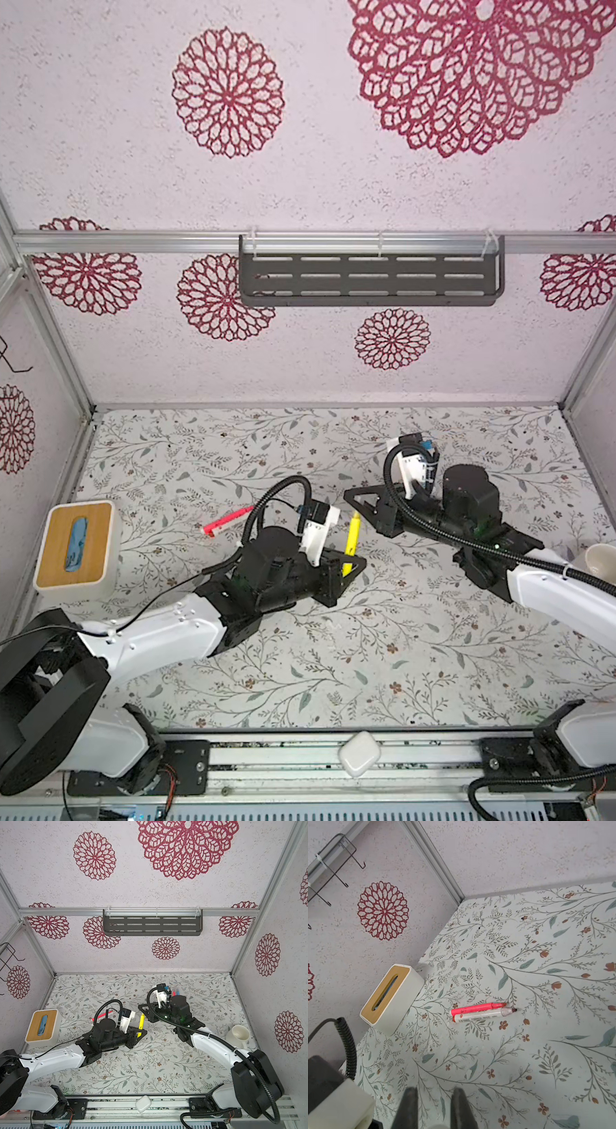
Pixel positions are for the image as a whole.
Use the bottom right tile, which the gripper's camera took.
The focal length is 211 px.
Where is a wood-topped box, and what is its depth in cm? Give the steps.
Position in the image: (393, 996)
Edges: (373, 1027), (412, 968)
Span in pixels = √((412 - 373)² + (1027 - 968)²) = 71 px
True span ≈ 17.4 cm
Distance = focal length × true span / span in pixels = 211 × 17.4 / 71 = 51.7 cm
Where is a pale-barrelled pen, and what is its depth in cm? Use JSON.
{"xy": [481, 1016], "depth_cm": 39.1}
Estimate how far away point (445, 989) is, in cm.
52.5
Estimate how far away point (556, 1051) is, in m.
0.292
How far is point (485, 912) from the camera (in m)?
0.609
